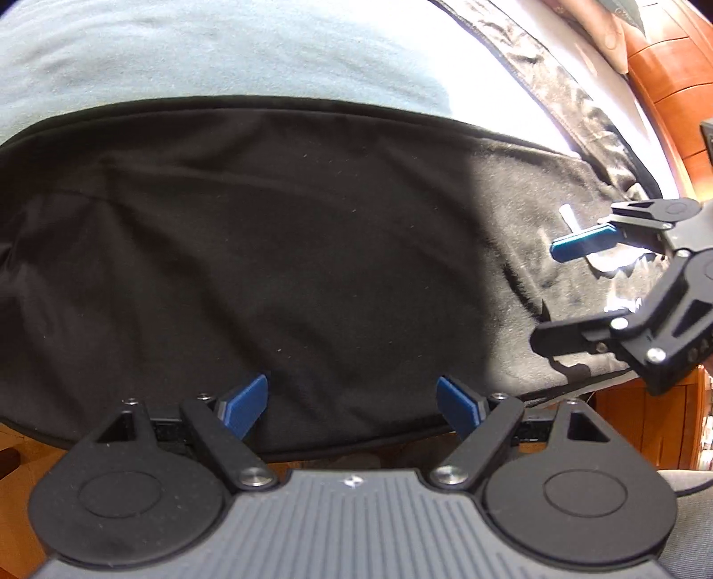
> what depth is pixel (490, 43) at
The camera is 29.2 cm from pixel (490, 43).
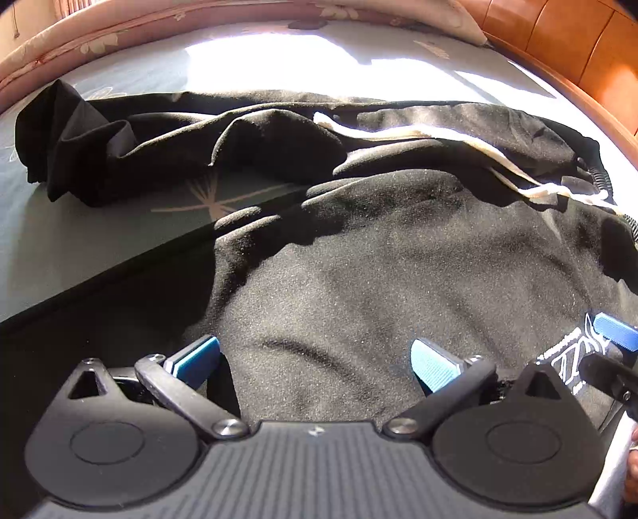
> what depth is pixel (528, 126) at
The camera is 26.8 cm from pixel (528, 126).
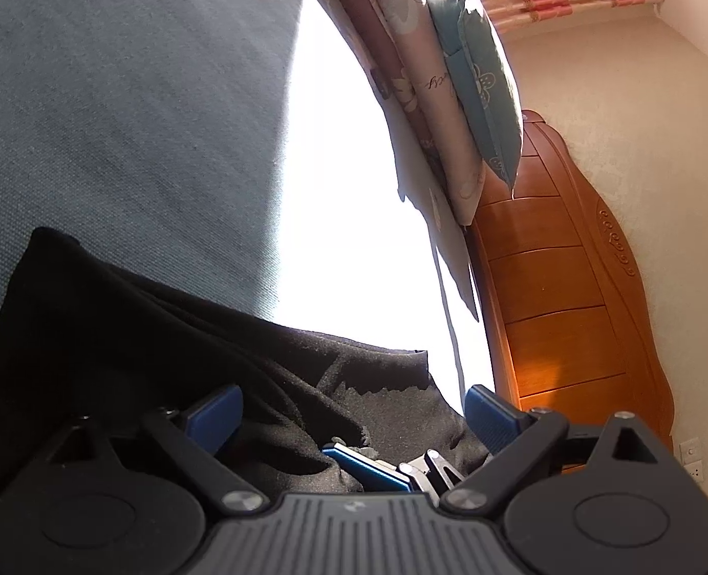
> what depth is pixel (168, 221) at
The camera is 14.8 cm from pixel (168, 221).
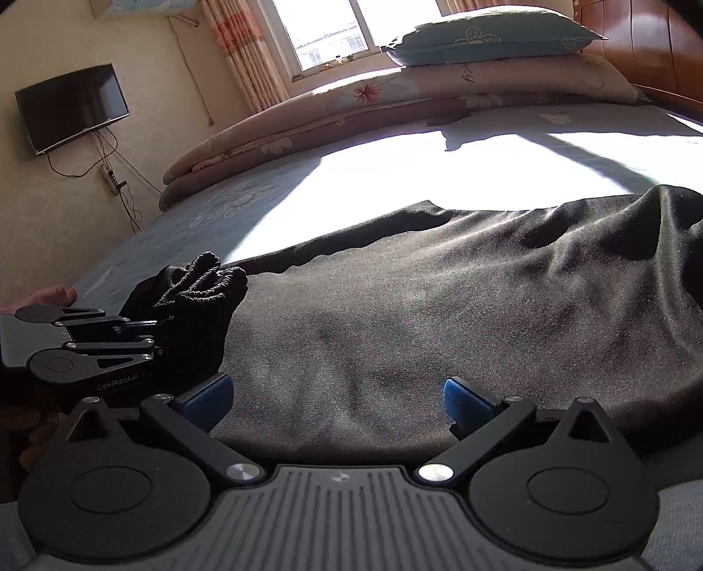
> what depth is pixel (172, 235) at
The camera is 71.4 cm from pixel (172, 235).
